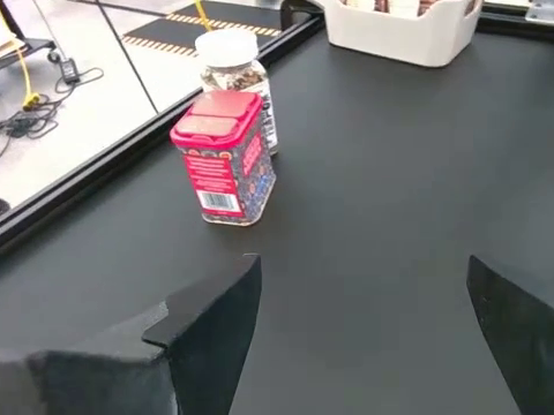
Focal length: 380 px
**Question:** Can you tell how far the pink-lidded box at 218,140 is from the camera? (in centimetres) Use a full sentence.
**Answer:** The range from the camera to the pink-lidded box at 218,140 is 23.7 cm.

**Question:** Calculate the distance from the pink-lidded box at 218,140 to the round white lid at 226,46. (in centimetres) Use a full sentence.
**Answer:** A string stretched from the pink-lidded box at 218,140 to the round white lid at 226,46 would measure 9.2 cm.

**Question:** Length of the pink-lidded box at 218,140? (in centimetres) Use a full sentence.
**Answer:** Physically, the pink-lidded box at 218,140 is about 9.9 cm in length.

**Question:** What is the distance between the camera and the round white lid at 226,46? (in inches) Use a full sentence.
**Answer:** From the viewpoint of this photo, the round white lid at 226,46 is 11.1 in away.

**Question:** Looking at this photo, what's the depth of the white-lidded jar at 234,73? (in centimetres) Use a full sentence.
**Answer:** In this image, the depth of the white-lidded jar at 234,73 is roughly 28.5 cm.

